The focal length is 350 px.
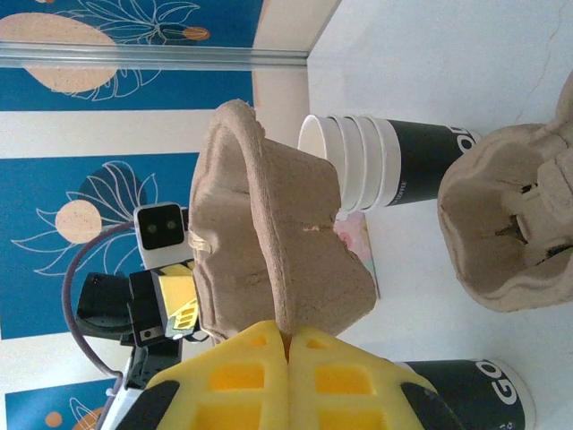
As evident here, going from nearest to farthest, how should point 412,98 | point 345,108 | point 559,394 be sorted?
point 559,394, point 412,98, point 345,108

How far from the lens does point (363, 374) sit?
6.9 cm

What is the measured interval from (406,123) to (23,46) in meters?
0.878

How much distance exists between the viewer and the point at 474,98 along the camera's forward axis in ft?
1.066

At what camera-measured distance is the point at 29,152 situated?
2.626 feet

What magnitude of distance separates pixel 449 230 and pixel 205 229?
18.1 cm

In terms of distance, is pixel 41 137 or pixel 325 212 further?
pixel 41 137

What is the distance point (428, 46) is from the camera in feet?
1.274

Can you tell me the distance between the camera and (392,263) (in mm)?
501

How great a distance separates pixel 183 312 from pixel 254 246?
0.442ft

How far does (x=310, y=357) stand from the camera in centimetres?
7.2

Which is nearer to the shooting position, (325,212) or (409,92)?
(325,212)

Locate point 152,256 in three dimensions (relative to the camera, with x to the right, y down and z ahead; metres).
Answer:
(-0.125, 0.039, 0.332)

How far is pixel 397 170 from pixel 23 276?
2.876 ft

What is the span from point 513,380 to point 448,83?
11.12 inches

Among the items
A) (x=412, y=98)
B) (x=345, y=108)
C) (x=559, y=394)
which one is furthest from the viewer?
(x=345, y=108)

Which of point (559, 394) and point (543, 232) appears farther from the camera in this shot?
point (559, 394)

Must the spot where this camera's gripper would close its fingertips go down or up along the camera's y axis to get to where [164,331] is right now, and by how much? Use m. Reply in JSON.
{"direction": "down", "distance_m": 0.063}

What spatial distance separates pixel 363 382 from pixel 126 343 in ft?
1.271

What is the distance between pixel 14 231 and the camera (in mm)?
794

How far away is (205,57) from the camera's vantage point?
0.864m

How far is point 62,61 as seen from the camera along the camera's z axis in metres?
0.807

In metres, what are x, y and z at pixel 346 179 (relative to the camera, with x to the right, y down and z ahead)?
(0.049, -0.028, 0.276)

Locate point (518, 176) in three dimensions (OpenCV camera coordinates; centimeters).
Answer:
(14.8, -2.5, 22.0)

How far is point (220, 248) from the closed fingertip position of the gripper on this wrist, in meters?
0.087

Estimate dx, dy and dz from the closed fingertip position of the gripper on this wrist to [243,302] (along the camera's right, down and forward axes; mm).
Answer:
(-21, 8, 73)

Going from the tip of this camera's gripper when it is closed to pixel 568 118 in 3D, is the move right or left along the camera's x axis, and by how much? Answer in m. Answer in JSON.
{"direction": "right", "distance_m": 0.132}
